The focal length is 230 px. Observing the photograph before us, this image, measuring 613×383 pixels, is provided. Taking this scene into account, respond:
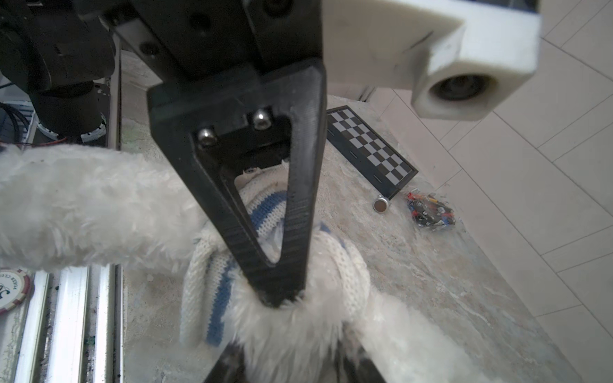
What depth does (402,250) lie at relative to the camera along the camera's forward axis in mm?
455

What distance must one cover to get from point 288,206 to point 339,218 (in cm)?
35.4

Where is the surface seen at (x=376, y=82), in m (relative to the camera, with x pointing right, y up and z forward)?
(0.031, 0.046, 0.112)

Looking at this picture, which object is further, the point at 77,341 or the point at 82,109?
the point at 82,109

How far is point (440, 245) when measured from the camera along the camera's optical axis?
520 millimetres

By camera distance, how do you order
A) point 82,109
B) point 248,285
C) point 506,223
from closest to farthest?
point 248,285 < point 82,109 < point 506,223

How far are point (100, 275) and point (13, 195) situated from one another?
0.158 meters

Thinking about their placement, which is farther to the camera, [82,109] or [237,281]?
[82,109]

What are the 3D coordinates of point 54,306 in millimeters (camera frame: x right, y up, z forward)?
(-231, -98, 192)

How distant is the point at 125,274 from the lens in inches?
9.13

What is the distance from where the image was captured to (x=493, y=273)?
1.793ft

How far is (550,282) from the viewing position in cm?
51.7

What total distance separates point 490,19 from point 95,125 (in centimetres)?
39.9

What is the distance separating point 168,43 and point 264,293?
8.4 cm

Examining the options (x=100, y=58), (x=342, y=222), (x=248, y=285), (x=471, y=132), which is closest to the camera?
(x=248, y=285)

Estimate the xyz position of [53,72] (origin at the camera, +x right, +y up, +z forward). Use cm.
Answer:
(-24.7, 10.9, 21.7)

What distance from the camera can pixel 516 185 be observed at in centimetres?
56.4

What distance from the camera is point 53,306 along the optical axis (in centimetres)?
19.1

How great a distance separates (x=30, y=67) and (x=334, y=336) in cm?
33.4

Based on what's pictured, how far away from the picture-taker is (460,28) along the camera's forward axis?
3.44 inches

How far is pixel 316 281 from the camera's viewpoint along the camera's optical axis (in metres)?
0.087

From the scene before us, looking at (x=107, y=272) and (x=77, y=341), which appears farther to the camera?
(x=107, y=272)
